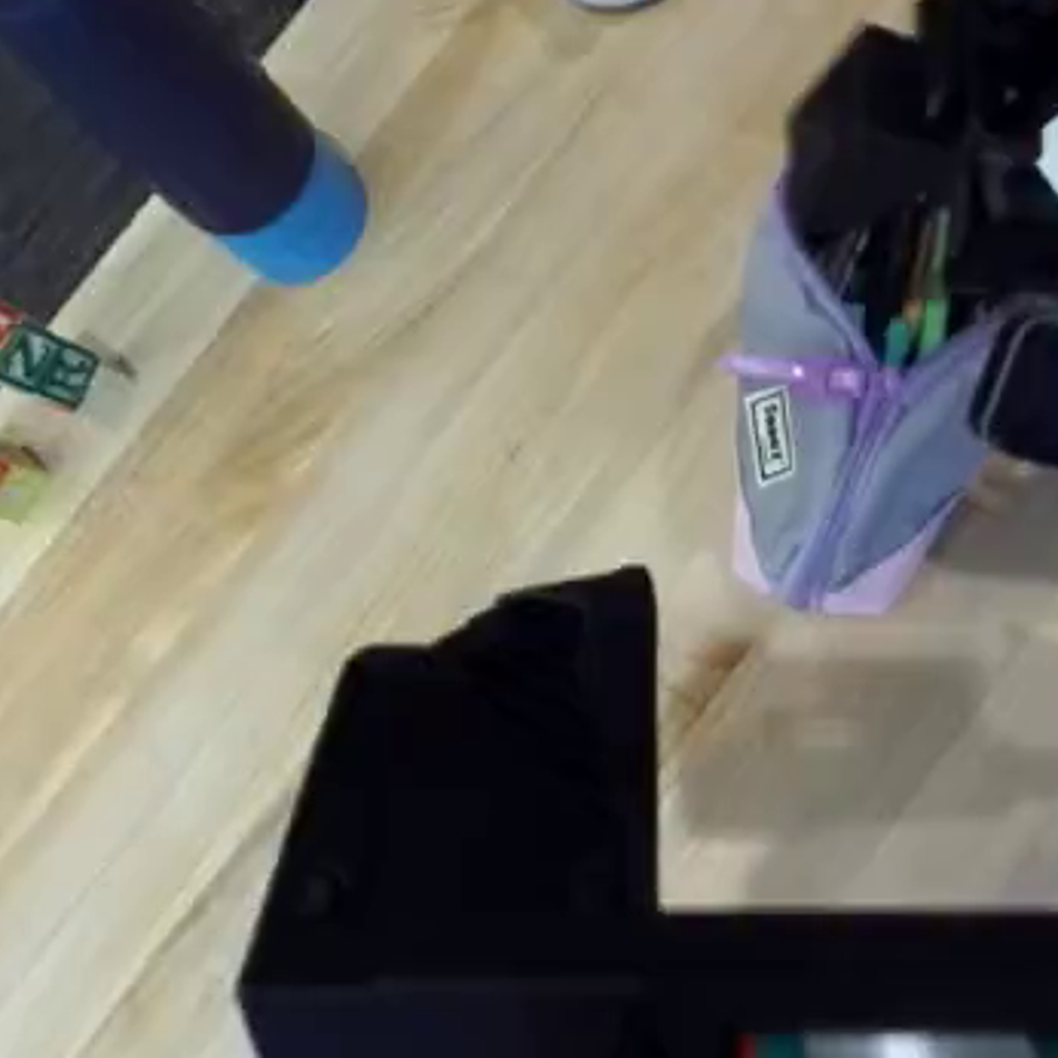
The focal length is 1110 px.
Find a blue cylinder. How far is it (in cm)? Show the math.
Location: (117, 44)
Opposite edges: (114, 154), (223, 38)
Size in pixels = √((223 − 114)² + (154 − 38)²) = 159 px
Real size ≈ 6.5 cm
Distance = focal length × real size / size in pixels = 1110 × 6.5 / 159 = 45.4 cm
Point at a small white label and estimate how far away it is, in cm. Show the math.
Location: (769, 411)
Opposite edges: (764, 388), (779, 479)
Size in pixels = √((779 − 764)² + (479 − 388)²) = 92 px
Real size ≈ 3.7 cm
Distance = focal length × real size / size in pixels = 1110 × 3.7 / 92 = 44.6 cm
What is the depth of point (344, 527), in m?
0.539
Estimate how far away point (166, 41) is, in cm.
42.9
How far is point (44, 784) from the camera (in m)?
0.541
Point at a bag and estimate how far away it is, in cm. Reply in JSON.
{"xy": [857, 441], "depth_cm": 41.2}
